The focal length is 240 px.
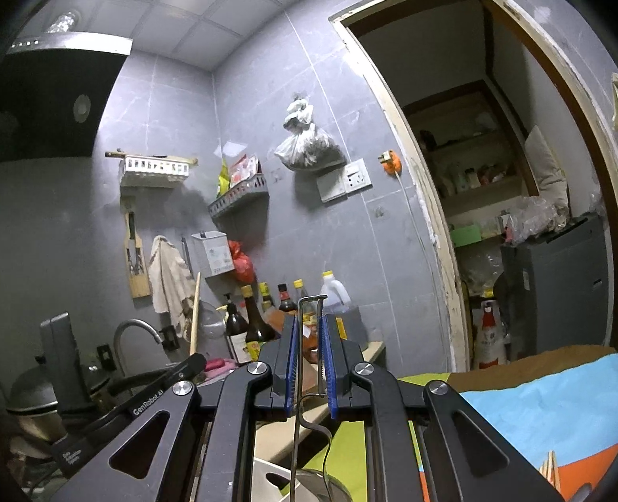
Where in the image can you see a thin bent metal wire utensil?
[309,350]

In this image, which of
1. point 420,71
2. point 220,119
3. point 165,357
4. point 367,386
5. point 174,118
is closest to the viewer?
point 367,386

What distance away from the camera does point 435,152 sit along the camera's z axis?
1.63m

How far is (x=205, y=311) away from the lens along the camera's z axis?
816 millimetres

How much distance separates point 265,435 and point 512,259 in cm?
127.5

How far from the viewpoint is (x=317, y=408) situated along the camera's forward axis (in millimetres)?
406

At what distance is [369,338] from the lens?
0.72 metres

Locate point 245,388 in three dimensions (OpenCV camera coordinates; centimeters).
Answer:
(-2.0, 4.4, 6.6)

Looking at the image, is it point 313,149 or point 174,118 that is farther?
point 174,118

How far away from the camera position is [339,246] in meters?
0.76

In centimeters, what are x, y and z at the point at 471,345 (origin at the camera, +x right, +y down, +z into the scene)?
(113.3, 64.8, 132.1)

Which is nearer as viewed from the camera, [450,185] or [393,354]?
[393,354]

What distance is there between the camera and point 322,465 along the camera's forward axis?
0.24 m

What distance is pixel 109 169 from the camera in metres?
0.61

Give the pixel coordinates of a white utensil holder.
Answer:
(265, 484)

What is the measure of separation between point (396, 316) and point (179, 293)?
0.68 meters

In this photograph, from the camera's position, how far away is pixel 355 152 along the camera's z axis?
697 millimetres

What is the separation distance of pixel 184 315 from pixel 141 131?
2.485 ft

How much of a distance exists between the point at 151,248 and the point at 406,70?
1935 millimetres
